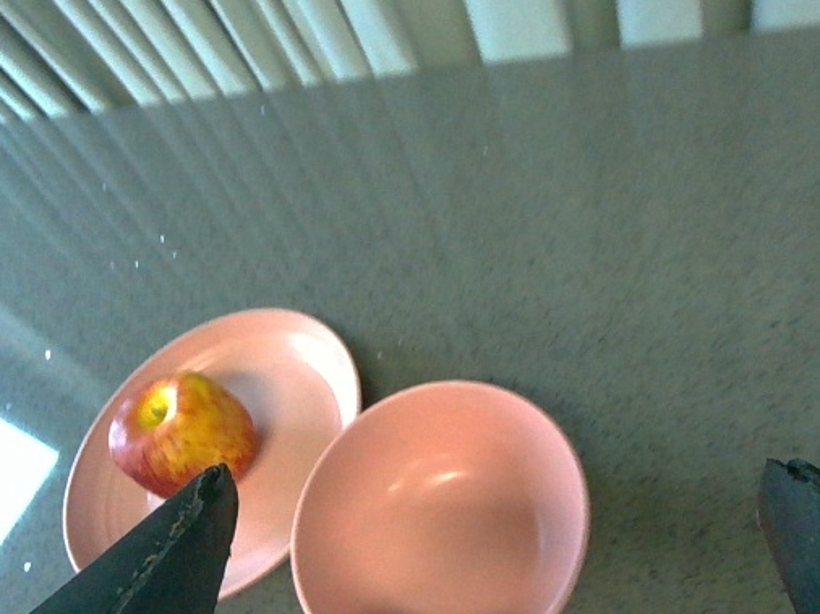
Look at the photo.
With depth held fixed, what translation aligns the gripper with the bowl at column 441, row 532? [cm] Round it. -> left 0; down 18
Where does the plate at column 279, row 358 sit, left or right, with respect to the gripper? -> left
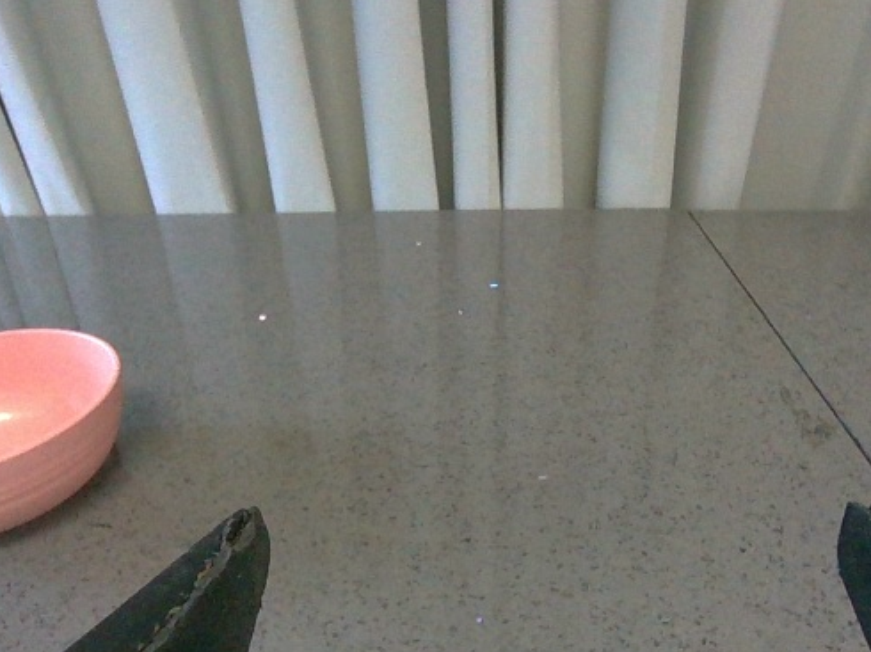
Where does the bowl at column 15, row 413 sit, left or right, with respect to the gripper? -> left
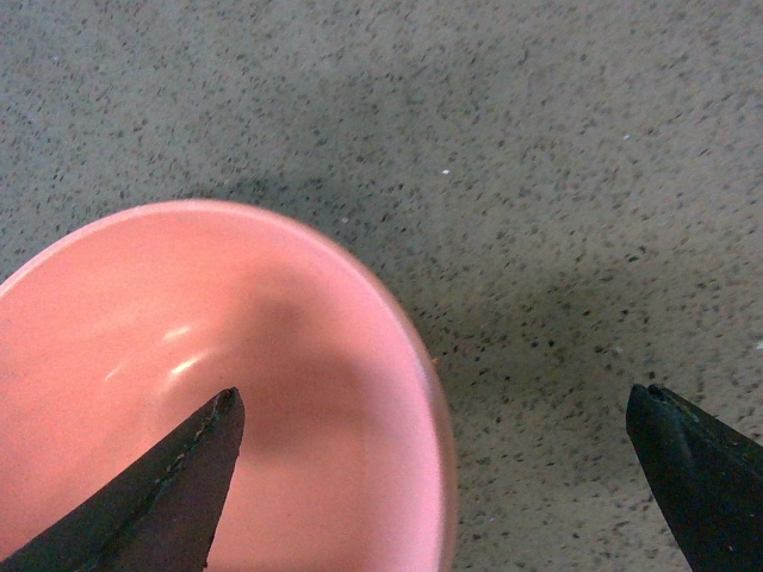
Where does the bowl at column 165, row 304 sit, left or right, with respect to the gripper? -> left
